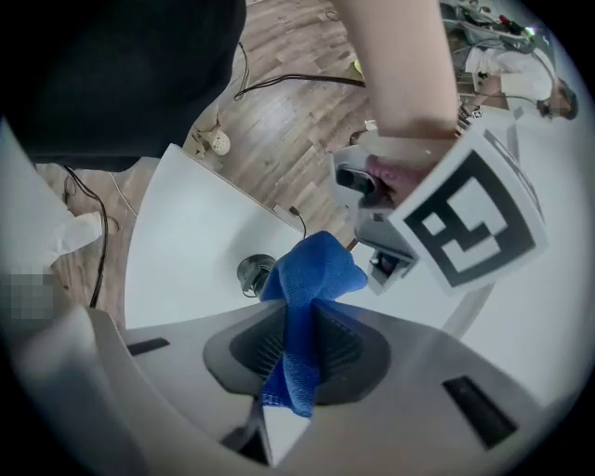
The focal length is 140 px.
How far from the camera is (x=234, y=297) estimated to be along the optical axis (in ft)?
1.172

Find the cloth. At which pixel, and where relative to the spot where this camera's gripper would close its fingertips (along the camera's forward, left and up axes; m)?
(308, 278), offset (-0.009, -0.014, 0.021)

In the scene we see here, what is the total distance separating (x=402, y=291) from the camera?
1118mm

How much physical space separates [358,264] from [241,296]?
1485mm

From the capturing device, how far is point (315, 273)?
0.324 feet

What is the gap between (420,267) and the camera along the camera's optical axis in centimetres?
110.3

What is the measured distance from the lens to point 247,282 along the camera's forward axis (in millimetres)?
289

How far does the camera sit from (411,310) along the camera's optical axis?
98.1 centimetres

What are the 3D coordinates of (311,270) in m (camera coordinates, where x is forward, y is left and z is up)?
(0.099, -0.009, -0.026)

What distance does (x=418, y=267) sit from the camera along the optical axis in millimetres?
1112

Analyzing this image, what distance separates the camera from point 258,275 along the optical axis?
0.290m

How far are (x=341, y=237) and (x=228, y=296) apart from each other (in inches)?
60.61

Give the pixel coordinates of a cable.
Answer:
(253,272)

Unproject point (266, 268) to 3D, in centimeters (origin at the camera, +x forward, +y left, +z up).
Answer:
(30.7, 7.3, -7.8)
